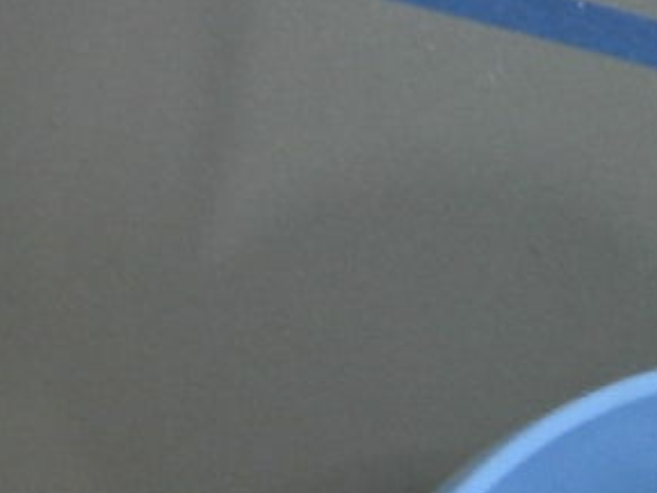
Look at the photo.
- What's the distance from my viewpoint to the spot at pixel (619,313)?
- approximately 22.4 cm
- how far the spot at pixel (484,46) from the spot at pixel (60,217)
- approximately 9.1 cm
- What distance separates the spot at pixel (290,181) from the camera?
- approximately 20.6 cm
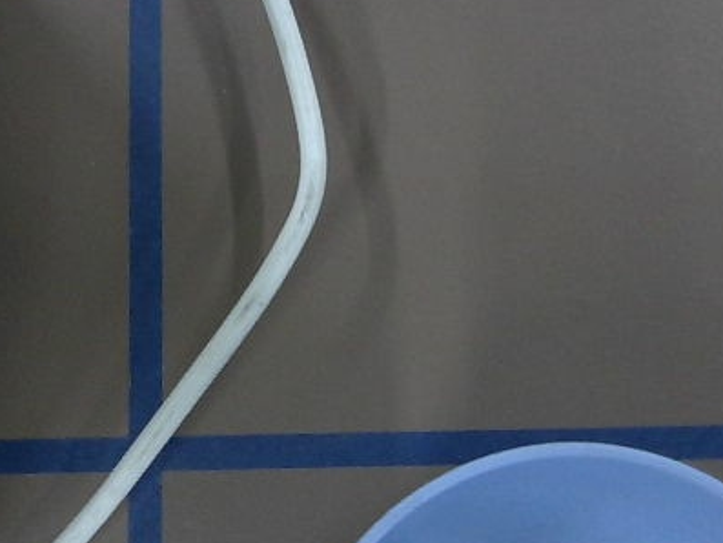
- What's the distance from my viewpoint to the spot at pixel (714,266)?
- approximately 25.9 cm
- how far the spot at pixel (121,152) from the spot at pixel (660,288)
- approximately 17.0 cm
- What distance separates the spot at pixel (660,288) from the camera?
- approximately 25.8 cm
